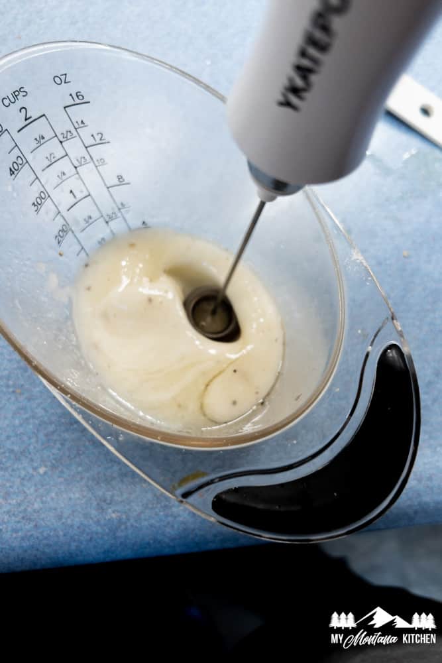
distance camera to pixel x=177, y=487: 11.8 inches.
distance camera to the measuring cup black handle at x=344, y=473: 12.1 inches.
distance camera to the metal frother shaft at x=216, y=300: 13.4 inches.
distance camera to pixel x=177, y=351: 12.6 inches.
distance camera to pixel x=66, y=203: 12.5 inches.
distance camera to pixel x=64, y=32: 14.7 inches.
